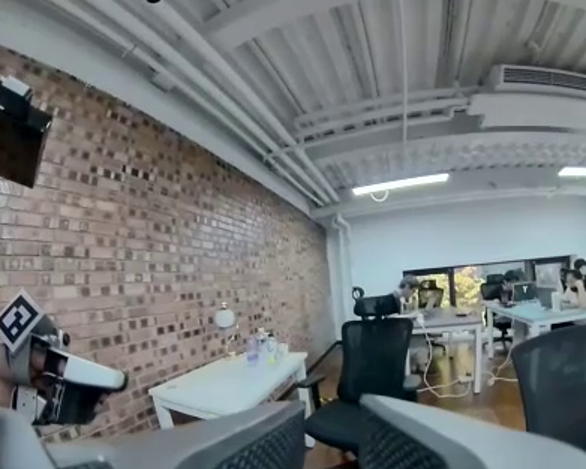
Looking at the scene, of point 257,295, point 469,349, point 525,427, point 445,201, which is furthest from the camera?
point 445,201

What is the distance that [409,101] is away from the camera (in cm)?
185.9

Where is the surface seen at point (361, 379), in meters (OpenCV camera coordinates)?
(0.418, 0.913, 1.178)

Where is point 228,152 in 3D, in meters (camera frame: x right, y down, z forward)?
(-0.607, -0.776, 2.136)

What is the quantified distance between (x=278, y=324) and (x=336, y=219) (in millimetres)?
2090

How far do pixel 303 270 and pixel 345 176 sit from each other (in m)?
1.71

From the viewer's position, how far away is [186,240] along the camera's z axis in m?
1.54

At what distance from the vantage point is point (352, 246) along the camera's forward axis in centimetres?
406.0

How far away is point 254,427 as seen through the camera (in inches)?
2.68

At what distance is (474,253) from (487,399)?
8.843 ft

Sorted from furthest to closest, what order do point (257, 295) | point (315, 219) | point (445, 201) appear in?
point (315, 219) > point (445, 201) > point (257, 295)

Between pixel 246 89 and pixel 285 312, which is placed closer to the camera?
pixel 246 89

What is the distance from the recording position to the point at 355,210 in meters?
3.57

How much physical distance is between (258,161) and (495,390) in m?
3.48

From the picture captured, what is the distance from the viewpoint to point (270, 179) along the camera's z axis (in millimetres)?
2761

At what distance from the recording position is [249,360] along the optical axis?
1.26 metres

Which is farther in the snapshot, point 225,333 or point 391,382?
point 225,333

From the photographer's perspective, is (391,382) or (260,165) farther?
(260,165)

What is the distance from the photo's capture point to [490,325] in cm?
201.6

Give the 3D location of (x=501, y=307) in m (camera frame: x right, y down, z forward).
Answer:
(2.393, 0.746, 1.827)

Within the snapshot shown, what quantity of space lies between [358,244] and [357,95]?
2585 mm

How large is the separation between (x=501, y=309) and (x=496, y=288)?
0.75m

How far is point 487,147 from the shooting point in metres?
2.56
